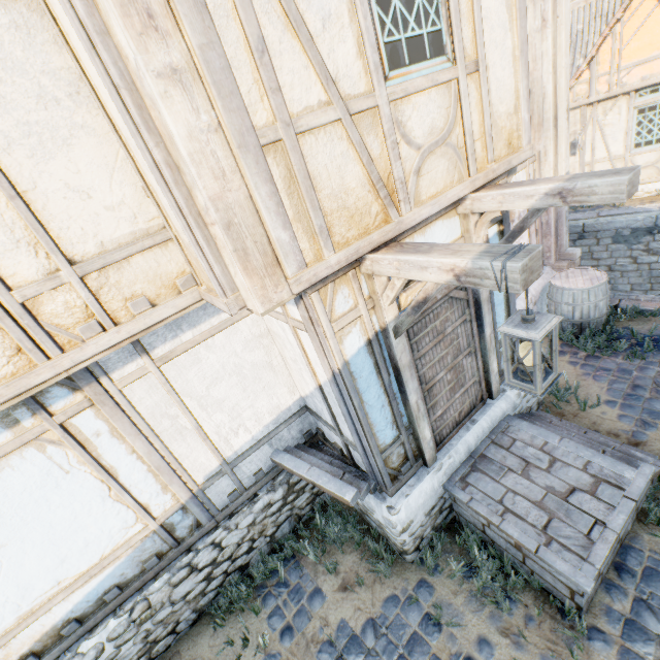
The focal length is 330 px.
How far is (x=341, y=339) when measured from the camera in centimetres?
313

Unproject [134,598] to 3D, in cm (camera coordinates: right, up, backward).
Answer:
(-241, -331, -407)

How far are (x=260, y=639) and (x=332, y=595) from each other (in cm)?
99

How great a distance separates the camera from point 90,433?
350 centimetres

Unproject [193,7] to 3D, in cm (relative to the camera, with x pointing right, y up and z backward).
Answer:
(-72, 171, -175)

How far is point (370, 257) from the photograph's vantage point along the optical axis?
9.29 feet

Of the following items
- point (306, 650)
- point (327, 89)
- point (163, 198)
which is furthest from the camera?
point (306, 650)

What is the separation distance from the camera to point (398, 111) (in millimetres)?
2676

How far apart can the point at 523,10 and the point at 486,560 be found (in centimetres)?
586

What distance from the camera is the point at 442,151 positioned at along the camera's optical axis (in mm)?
3053

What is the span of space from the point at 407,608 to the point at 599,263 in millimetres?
12783

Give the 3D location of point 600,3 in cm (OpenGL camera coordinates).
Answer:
(1005, 1212, -1225)

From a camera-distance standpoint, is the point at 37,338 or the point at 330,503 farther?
the point at 330,503

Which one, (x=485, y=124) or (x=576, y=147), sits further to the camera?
(x=576, y=147)

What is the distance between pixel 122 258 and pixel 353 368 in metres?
2.28

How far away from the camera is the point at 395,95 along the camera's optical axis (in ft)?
8.50

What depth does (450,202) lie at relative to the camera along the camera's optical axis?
3.19 m

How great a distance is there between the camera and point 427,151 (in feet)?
9.66

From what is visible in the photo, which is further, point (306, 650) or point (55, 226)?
point (306, 650)

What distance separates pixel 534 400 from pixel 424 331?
2968mm

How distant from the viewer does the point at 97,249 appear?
2711 mm

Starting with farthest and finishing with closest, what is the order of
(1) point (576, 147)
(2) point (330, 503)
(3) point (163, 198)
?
1. (1) point (576, 147)
2. (2) point (330, 503)
3. (3) point (163, 198)

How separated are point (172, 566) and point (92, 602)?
88cm
